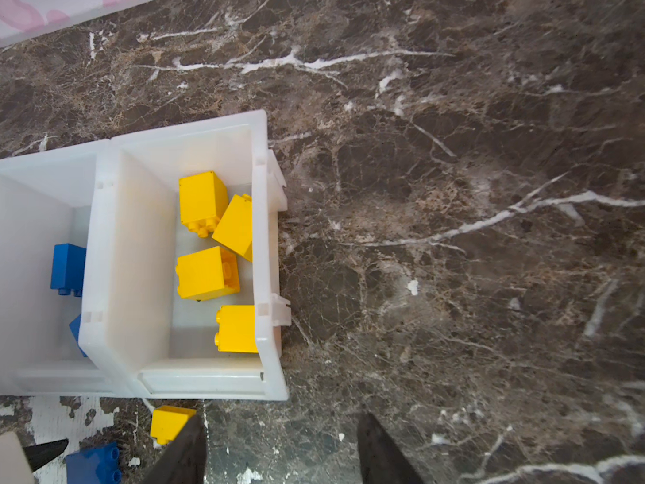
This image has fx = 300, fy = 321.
Which sideways nudge to the yellow brick at pixel x=236, y=317 is the risky one with the blue lego at pixel x=94, y=475 nearby, right or left from the camera's view?
=> left
In the camera's view, which way, right or left, should the blue lego at pixel x=94, y=475 be pushed to move it toward the gripper?
=> right
From the camera's view, which side of the gripper, left or right, is opposite the side the small yellow lego at pixel x=203, y=195 is on?
=> right
To push the small yellow lego at pixel x=203, y=195 aside, should the gripper travel along the left or right part of the frame?
=> left
